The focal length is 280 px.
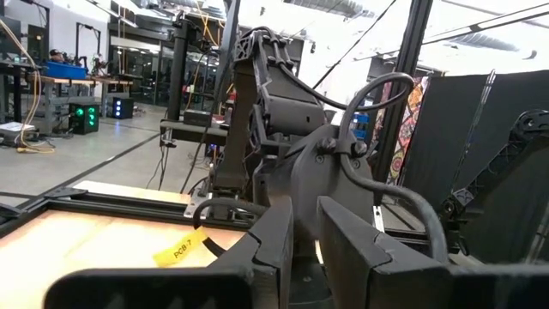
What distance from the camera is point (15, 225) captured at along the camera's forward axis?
492mm

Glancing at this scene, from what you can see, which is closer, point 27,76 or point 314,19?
point 27,76

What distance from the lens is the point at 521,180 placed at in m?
2.168

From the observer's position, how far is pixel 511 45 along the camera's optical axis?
3.616 meters

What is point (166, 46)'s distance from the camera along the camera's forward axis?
5.048m

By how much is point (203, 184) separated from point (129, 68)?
5254 millimetres

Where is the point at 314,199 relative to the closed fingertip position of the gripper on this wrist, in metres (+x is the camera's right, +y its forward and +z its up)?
(0.015, 0.073, -0.009)

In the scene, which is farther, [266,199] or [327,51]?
[327,51]

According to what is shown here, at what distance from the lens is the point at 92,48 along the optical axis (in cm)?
474.2

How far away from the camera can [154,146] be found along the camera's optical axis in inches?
169.44

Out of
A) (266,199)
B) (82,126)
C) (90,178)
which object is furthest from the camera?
(82,126)

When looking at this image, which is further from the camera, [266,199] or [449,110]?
[449,110]

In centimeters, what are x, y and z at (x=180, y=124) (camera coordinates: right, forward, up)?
(-37.8, 109.1, 13.1)

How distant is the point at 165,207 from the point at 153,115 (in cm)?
537.2

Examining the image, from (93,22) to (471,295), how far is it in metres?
6.068

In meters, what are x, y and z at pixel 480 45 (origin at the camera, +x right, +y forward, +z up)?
(2.711, 3.646, 1.490)

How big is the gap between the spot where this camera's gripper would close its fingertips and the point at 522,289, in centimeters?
7.7

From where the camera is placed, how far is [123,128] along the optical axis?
5.059 m

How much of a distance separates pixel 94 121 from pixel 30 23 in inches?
59.50

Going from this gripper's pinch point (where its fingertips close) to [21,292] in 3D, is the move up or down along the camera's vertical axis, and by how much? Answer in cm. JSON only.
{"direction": "down", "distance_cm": 16.3}

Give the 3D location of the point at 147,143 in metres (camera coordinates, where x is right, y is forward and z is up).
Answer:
(-2.022, 4.343, 0.212)

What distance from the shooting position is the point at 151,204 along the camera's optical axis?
656mm

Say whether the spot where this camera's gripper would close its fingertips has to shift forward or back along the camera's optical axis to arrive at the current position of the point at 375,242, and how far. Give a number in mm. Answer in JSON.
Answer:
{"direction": "back", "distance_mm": 41}

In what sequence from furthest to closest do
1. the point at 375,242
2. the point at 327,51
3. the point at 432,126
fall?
the point at 327,51 > the point at 432,126 > the point at 375,242

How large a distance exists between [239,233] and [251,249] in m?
0.592

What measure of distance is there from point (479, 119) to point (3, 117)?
17.346 ft

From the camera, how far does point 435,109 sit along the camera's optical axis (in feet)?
10.135
